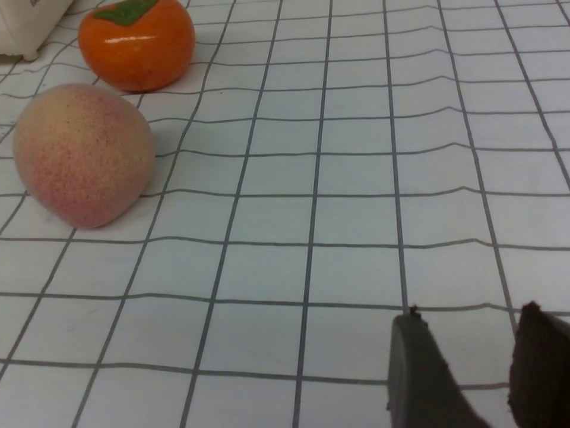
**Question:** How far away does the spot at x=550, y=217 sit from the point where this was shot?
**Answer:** about 293 millimeters

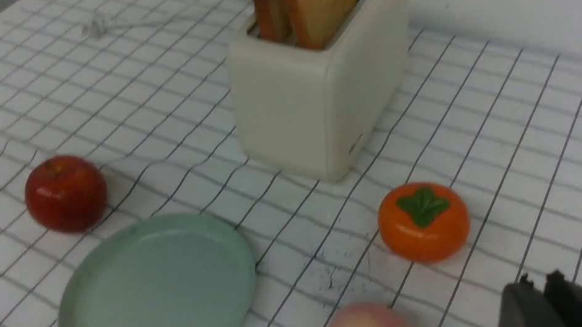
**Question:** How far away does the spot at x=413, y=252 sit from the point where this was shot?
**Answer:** about 519 millimeters

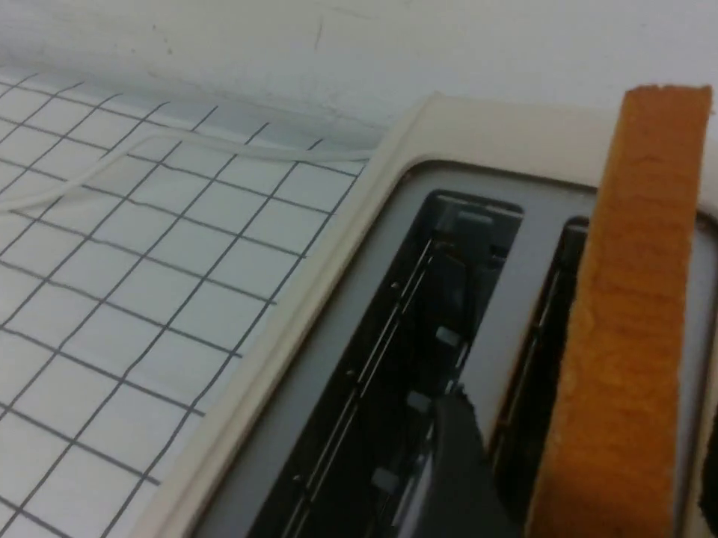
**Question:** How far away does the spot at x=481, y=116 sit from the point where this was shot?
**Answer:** about 255 millimeters

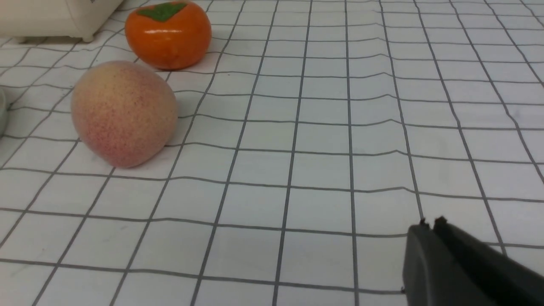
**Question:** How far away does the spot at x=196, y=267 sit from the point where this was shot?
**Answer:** about 244 millimeters

